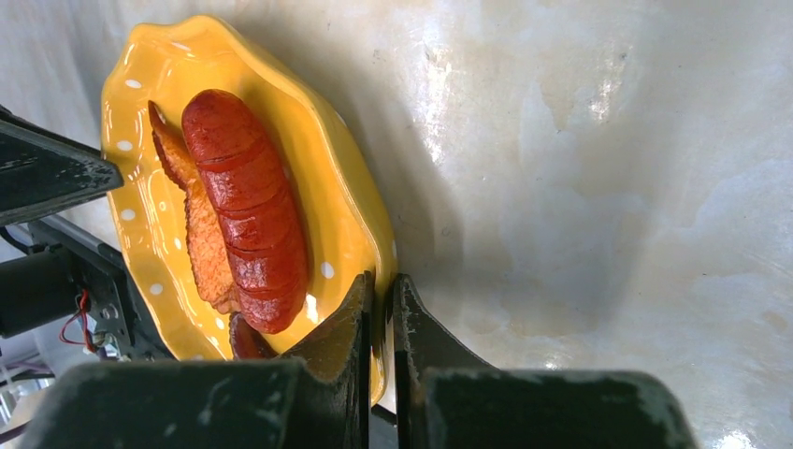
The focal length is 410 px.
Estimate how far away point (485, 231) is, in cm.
12.7
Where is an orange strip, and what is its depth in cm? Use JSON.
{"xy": [208, 253], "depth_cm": 17.3}
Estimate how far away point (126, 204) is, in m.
0.226
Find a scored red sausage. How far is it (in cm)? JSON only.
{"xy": [245, 201], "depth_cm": 14.0}
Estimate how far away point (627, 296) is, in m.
0.108
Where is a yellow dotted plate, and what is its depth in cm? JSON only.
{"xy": [140, 103], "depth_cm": 19.3}
